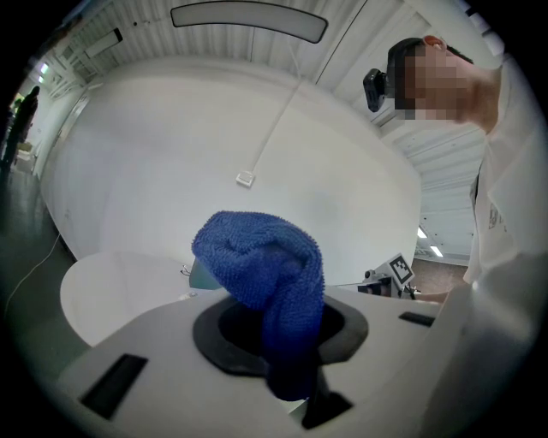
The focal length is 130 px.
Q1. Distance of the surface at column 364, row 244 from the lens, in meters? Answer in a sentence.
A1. In this image, the depth of the surface at column 364, row 244 is roughly 0.861 m.

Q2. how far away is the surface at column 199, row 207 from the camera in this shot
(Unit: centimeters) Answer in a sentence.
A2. Seen from the camera, the surface at column 199, row 207 lies at a depth of 67.7 cm.

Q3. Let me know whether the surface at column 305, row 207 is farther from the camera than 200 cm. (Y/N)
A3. N

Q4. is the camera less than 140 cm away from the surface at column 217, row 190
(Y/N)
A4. Y

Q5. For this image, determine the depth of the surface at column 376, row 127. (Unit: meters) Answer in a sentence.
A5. Seen from the camera, the surface at column 376, row 127 lies at a depth of 1.010 m.

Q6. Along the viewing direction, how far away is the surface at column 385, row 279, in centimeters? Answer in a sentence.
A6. From the viewpoint of this photo, the surface at column 385, row 279 is 19.2 cm away.

